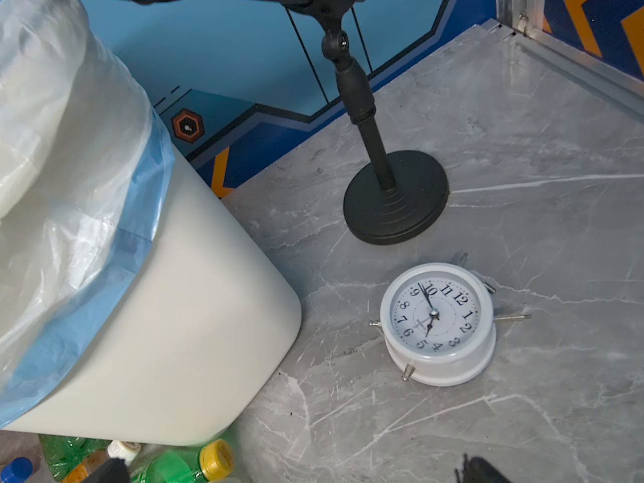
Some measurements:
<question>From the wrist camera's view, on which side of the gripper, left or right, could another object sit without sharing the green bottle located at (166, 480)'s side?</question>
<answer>right</answer>
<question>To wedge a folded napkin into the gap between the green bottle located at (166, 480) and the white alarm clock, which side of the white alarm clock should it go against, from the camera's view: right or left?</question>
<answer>left</answer>
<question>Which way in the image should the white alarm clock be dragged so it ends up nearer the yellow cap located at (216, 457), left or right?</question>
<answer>left</answer>
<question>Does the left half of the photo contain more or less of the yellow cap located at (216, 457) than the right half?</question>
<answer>more</answer>
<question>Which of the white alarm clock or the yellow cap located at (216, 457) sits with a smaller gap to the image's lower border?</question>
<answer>the yellow cap</answer>
